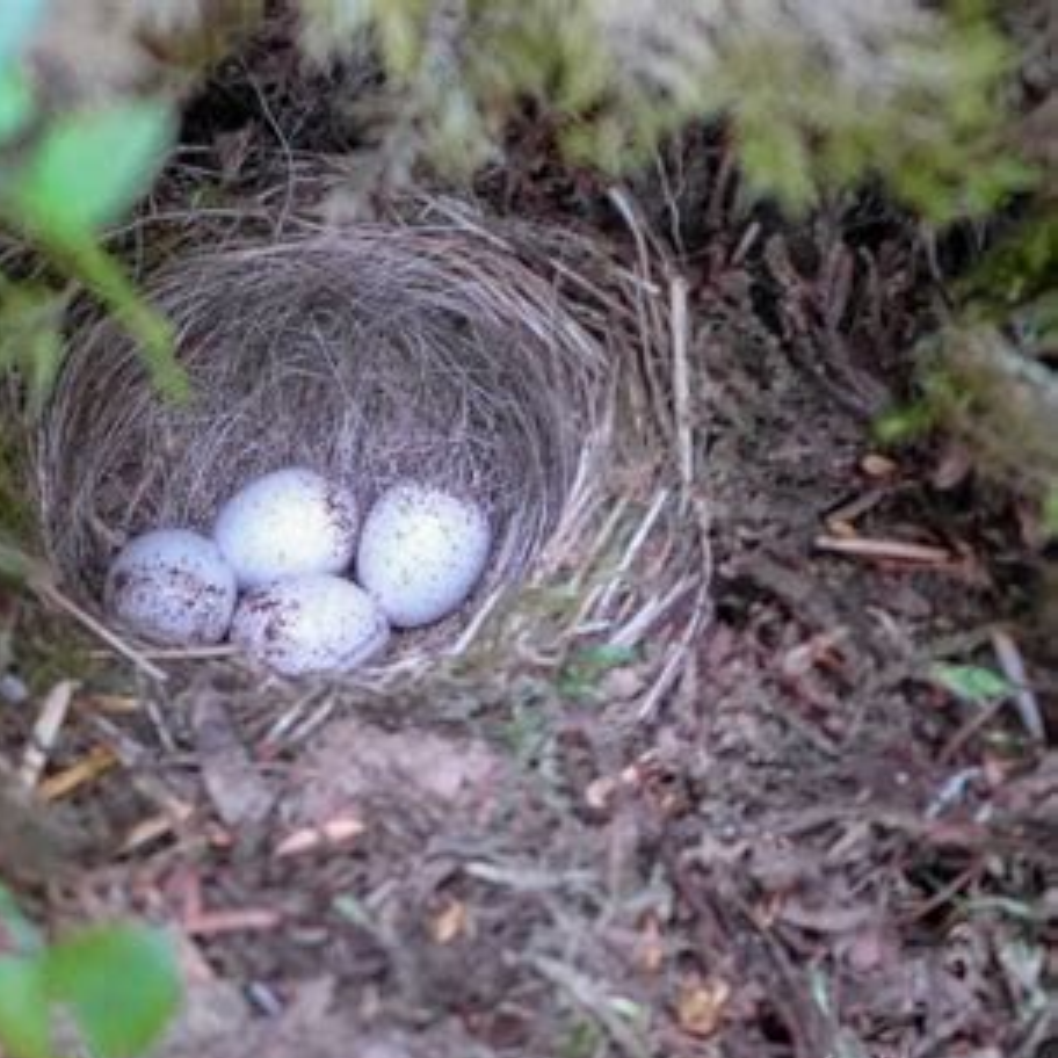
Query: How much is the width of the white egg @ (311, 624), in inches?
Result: 0.4 in wide.
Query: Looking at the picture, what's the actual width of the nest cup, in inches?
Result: About 2.9 in.
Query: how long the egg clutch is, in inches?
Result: around 1.8 in
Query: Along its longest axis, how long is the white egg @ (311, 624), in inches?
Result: 0.7 in.
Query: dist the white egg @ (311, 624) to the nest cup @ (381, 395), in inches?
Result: Straight line: 1.5 in.
